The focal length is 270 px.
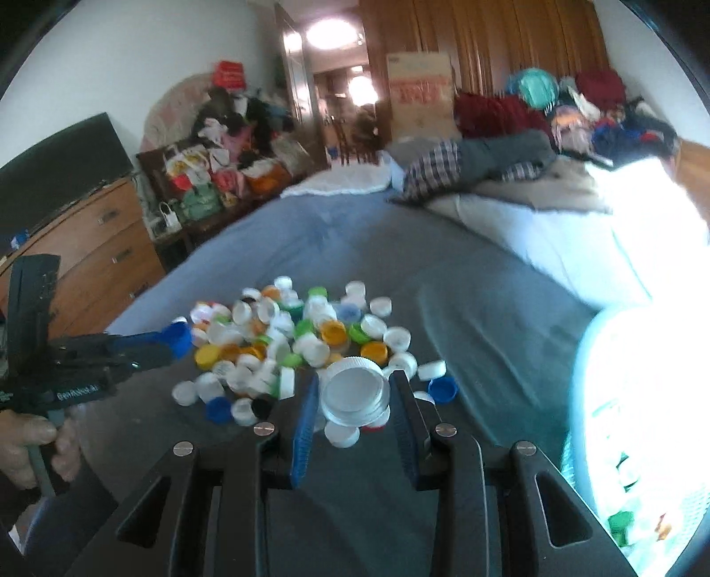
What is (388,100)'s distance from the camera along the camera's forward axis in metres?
1.332

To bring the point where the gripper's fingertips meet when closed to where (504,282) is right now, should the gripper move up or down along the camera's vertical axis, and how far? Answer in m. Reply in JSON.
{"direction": "up", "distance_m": 0.079}

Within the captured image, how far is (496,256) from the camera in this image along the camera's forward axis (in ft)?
1.569

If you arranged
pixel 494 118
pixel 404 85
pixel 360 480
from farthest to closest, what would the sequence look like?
pixel 404 85
pixel 494 118
pixel 360 480

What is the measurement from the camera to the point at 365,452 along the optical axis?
21.8cm

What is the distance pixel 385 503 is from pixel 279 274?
41.3cm

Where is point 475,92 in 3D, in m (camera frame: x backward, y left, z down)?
(-1.306, -0.878, -1.491)

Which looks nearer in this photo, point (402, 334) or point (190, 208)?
point (402, 334)

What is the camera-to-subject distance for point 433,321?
0.353m

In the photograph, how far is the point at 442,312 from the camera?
0.365m

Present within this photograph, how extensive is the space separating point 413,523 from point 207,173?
5.617 ft

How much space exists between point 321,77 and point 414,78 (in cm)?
169.6

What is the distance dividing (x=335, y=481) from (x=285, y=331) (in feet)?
0.635

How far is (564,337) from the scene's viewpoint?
0.986 ft

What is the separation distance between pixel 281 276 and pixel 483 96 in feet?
5.656

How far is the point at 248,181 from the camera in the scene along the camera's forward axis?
57.79 inches

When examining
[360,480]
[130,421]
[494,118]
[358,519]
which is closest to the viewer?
[358,519]

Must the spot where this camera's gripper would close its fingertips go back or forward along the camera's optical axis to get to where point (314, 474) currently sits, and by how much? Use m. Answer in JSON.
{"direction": "forward", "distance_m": 0.073}

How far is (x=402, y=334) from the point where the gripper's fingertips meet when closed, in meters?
0.201

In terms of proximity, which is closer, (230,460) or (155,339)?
(230,460)

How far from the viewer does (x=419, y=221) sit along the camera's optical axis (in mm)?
646

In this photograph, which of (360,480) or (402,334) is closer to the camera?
(360,480)

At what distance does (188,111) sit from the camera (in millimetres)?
1183

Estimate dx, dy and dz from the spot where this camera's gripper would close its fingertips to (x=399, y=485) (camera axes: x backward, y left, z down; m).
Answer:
(-0.061, -0.040, 0.113)

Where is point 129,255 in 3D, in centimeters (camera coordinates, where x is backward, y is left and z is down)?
(-87.3, 94.4, -22.1)

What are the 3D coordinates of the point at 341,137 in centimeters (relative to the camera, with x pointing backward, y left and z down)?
(-370.4, 13.9, -267.4)

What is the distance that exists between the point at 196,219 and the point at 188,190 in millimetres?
181
